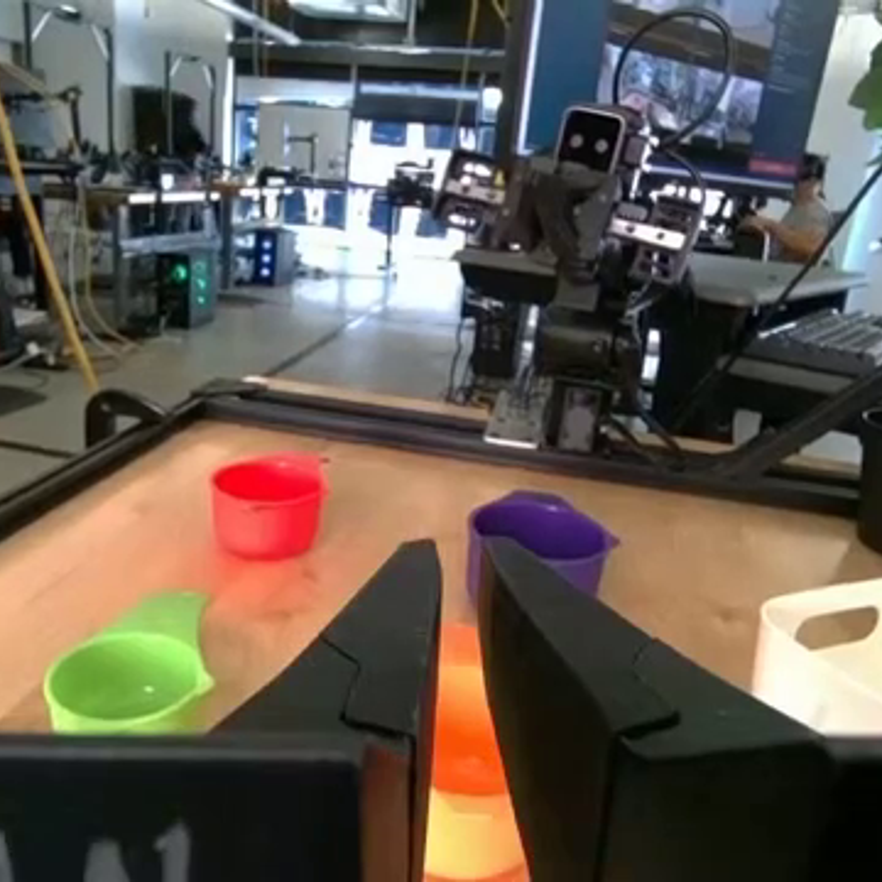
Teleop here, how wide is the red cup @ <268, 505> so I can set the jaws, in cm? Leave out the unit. 7.2
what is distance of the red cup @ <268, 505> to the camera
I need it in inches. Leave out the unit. 20.0
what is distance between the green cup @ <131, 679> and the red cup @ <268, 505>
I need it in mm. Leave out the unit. 162
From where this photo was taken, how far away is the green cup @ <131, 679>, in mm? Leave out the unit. 371
